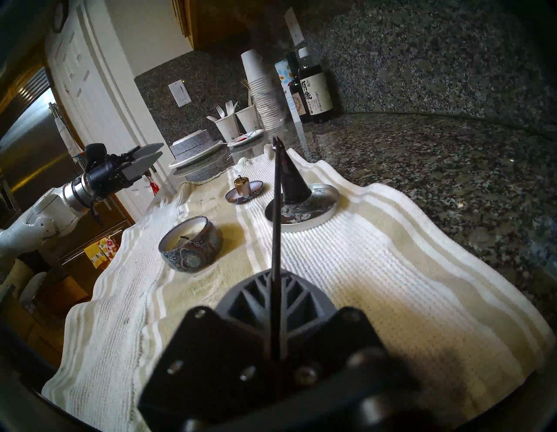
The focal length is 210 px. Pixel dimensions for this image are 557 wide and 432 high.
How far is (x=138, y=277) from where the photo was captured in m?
0.24

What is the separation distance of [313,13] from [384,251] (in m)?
0.65

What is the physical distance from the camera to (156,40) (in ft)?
2.68

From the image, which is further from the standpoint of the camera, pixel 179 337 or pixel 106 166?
pixel 106 166

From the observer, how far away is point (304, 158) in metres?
0.39

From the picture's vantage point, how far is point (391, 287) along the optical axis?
12.0cm

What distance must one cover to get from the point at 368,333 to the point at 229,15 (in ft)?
3.29

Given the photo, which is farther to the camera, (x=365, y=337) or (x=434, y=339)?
(x=434, y=339)

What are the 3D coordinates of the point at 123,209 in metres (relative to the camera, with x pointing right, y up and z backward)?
(-1.319, 0.039, -1.716)

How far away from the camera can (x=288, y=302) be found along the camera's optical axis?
0.09m

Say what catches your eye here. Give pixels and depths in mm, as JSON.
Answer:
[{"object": "tin", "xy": [191, 243], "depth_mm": 195}]

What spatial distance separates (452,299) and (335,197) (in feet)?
0.46

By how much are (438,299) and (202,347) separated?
12.0 centimetres

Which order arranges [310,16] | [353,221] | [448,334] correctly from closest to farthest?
[448,334]
[353,221]
[310,16]

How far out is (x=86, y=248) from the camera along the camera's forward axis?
166.6cm

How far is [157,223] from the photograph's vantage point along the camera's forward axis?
1.224 ft

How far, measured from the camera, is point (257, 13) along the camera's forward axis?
0.72 meters

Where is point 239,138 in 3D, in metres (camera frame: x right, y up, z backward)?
(-0.145, 0.309, -0.852)
